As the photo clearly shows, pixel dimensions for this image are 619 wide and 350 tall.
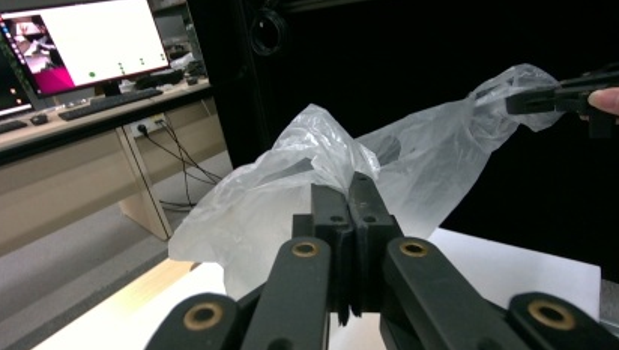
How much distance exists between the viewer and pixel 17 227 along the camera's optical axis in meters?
1.32

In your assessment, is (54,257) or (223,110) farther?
(54,257)

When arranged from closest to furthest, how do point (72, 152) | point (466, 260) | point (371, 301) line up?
point (371, 301)
point (466, 260)
point (72, 152)

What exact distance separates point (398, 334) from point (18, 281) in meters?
2.31

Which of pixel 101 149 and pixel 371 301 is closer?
pixel 371 301

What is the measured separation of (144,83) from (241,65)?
0.72 metres

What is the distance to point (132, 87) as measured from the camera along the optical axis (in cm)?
183.6

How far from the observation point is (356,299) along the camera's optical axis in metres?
0.08

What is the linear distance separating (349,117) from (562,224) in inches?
32.54

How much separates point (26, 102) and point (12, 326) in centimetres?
101.0

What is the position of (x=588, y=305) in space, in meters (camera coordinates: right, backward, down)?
(0.318, -0.367, 0.149)

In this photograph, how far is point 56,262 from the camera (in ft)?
5.96

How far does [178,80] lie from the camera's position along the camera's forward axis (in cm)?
190.6

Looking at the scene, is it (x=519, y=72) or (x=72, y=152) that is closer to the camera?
(x=519, y=72)

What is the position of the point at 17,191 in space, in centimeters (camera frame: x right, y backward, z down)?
(-116.2, -129.6, 6.6)

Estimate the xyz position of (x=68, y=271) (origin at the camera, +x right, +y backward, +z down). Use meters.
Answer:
(-1.285, -1.733, 0.513)

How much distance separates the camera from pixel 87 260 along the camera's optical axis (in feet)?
5.90

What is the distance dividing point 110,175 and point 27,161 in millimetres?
313

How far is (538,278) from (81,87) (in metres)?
1.93

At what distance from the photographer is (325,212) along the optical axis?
0.09 m

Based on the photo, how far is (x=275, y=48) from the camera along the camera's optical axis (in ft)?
4.33

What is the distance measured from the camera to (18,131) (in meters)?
1.32

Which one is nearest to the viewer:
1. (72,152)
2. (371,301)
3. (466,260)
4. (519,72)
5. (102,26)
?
(371,301)
